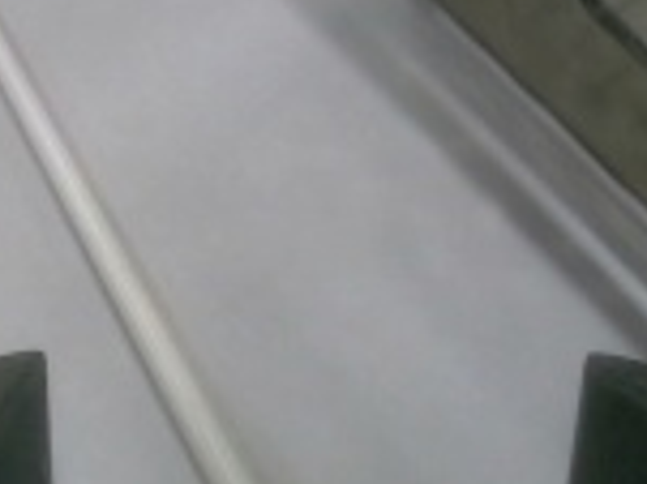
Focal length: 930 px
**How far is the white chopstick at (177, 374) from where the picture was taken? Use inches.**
6.6 in from the camera.

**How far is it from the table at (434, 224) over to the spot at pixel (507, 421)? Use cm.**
They're about 4.0 cm apart.

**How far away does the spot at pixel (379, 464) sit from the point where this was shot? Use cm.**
16.7 cm from the camera.

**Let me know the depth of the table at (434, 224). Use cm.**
18.5 cm, roughly.

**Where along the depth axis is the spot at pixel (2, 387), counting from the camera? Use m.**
It's 0.086 m away.

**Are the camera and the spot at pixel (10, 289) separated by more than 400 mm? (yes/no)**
No.

